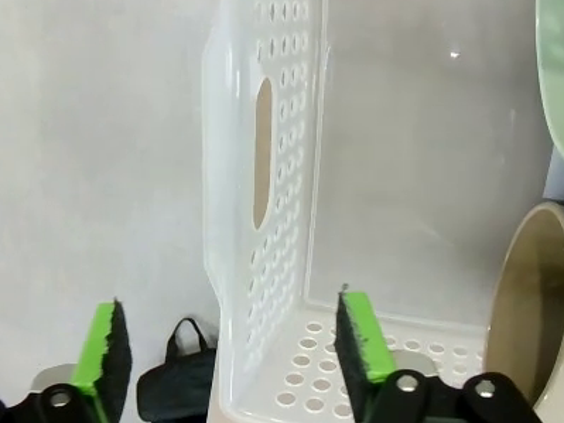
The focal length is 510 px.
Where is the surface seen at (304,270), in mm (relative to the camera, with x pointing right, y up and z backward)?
(11, -29, -248)

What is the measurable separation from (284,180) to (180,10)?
102.8 cm

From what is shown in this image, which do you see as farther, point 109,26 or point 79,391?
point 109,26

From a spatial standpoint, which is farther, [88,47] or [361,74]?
[88,47]

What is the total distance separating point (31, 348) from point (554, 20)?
198.2cm

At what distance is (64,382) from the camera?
0.103m

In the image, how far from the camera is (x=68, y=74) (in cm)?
126.5

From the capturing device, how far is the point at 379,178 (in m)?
0.221

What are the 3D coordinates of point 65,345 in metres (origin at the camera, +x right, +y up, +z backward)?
(-0.755, -0.493, -1.672)

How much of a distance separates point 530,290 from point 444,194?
0.057 meters

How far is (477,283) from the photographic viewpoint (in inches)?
8.92

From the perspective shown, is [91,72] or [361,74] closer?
[361,74]

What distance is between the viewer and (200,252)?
1363 mm

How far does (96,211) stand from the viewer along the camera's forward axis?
140.8 centimetres

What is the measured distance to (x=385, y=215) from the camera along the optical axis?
0.745 feet

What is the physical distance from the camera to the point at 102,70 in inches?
48.56

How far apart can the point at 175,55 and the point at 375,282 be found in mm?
1053
